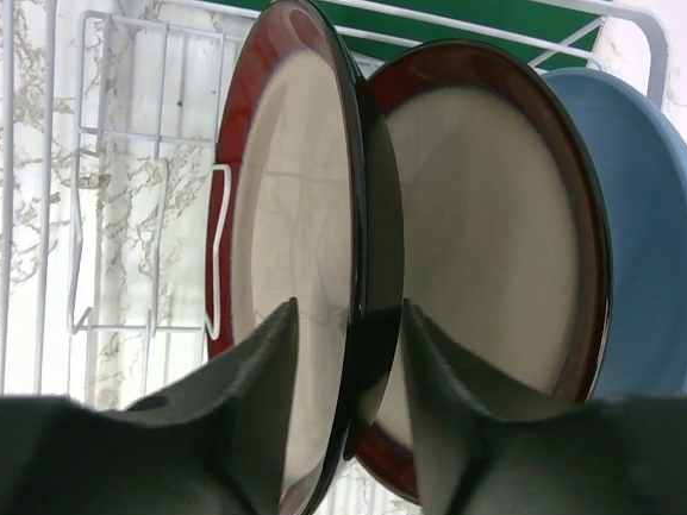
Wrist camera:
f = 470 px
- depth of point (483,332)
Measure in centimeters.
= 17.6
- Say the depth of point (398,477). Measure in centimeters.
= 21.6
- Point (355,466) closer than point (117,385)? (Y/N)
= N
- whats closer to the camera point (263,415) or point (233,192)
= point (263,415)
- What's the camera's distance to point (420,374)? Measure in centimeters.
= 10.0
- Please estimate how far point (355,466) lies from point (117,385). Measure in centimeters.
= 17.3
